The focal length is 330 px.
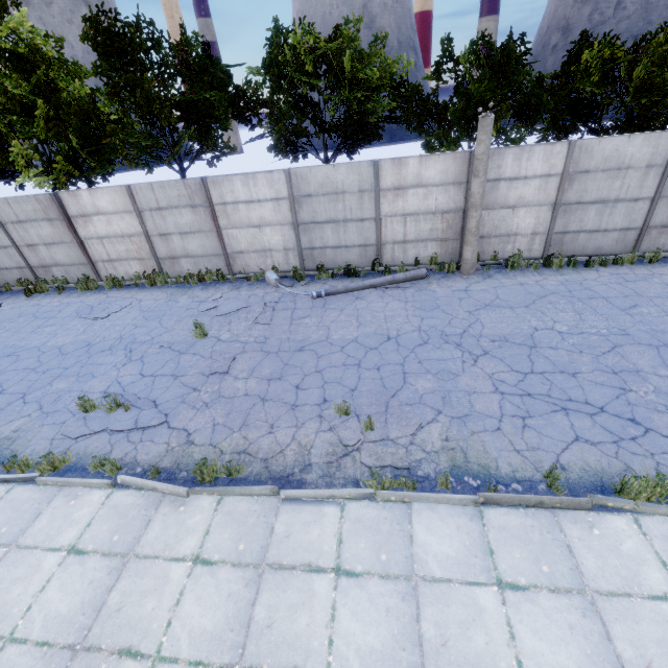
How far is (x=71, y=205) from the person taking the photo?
12922mm

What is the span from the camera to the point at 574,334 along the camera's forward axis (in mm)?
8141

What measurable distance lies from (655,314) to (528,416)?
5.53 m

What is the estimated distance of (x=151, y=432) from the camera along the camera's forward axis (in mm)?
6805

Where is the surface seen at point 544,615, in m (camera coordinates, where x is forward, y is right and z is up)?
(3.80, 2.40, -3.20)

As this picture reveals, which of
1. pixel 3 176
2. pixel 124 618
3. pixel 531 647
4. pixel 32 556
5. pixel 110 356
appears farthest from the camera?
pixel 3 176

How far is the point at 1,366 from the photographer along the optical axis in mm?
9555

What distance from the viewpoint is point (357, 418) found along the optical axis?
6.57 m

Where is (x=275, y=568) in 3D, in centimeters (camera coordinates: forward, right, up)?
(448, -79, -315)

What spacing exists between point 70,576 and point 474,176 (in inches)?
491

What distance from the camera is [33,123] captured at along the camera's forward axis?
14.7m

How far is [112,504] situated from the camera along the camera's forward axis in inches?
217

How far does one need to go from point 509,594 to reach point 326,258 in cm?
1110

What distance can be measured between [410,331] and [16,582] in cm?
857

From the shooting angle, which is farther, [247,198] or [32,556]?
[247,198]

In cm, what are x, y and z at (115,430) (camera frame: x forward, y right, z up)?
(689, -451, -199)

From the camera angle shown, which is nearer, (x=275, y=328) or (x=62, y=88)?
(x=275, y=328)

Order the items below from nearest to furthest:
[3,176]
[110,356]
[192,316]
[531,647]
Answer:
[531,647]
[110,356]
[192,316]
[3,176]

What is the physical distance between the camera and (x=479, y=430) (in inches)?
238

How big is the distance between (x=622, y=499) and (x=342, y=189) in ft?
35.2

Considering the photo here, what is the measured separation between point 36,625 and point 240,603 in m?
2.60

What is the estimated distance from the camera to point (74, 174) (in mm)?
15594

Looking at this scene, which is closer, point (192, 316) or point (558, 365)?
point (558, 365)
